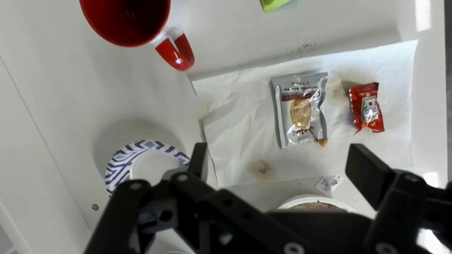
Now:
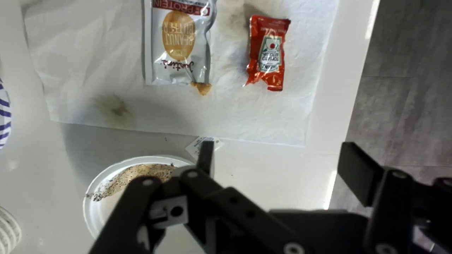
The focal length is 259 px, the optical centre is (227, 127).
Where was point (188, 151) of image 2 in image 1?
[317, 188]
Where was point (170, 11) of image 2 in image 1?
[293, 100]
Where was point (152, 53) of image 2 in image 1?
[284, 128]
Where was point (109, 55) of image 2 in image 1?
[255, 135]
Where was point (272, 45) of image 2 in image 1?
[370, 103]
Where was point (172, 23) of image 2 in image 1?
[295, 106]
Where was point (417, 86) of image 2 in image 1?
out of view
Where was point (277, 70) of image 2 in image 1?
[377, 117]
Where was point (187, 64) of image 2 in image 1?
[308, 129]
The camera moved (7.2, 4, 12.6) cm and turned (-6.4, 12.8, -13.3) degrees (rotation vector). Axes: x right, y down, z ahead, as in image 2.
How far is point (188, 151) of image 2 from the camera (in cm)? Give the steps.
In image 1: (317, 188)
Lens distortion: small
Without the rotation = (317, 188) rotated by (6.4, -12.8, 13.3) degrees = (243, 168)
Parallax in x = 243 − 188 = 55 px
Pixels from centre = 243 − 227 = 16 px
Depth = (focal length × move right − pixels from centre × move ahead) / parallax = (259 × 7.2 − 16 × 12.6) / 55 = (1864.8 − 201.6) / 55 = 1663.2 / 55 = 30.2 cm
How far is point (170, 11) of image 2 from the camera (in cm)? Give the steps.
In image 1: (293, 100)
Lens distortion: small
Without the rotation = (293, 100) rotated by (6.4, -12.8, 13.3) degrees = (242, 81)
Parallax in x = 242 − 170 = 72 px
Pixels from centre = 242 − 227 = 15 px
Depth = (focal length × move right − pixels from centre × move ahead) / parallax = (259 × 7.2 − 15 × 12.6) / 72 = (1864.8 − 189) / 72 = 1675.8 / 72 = 23.3 cm
